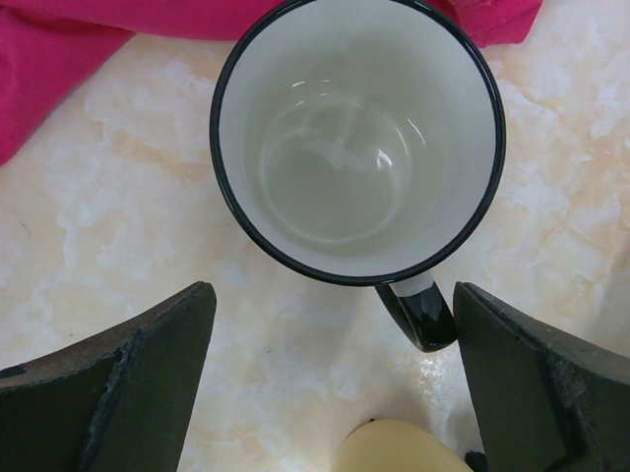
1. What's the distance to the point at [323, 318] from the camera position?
Roughly 223 mm.
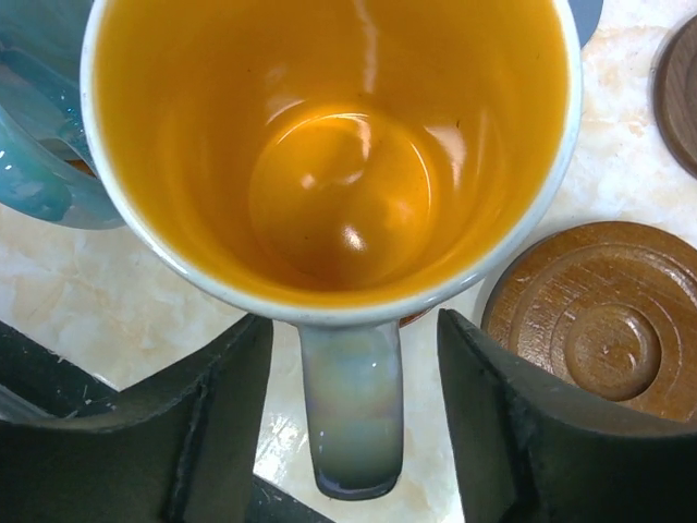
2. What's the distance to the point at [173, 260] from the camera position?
Roughly 74 mm.
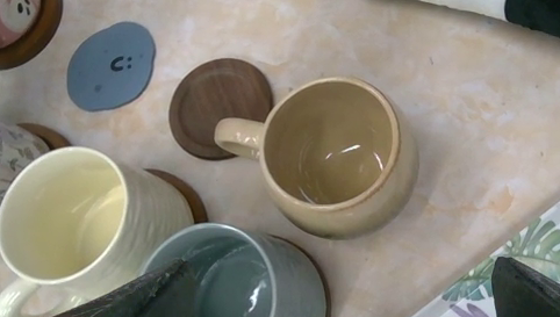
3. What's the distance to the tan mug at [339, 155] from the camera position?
Roughly 372 mm.
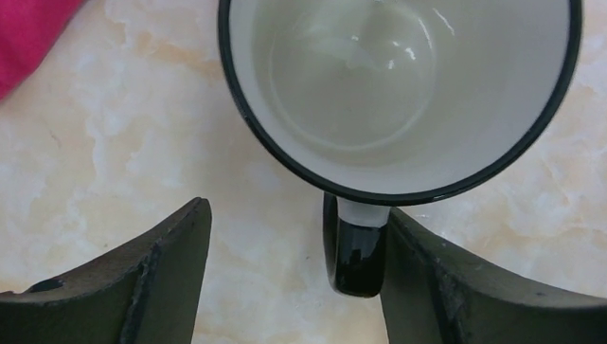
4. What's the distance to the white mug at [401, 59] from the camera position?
Roughly 162 mm.
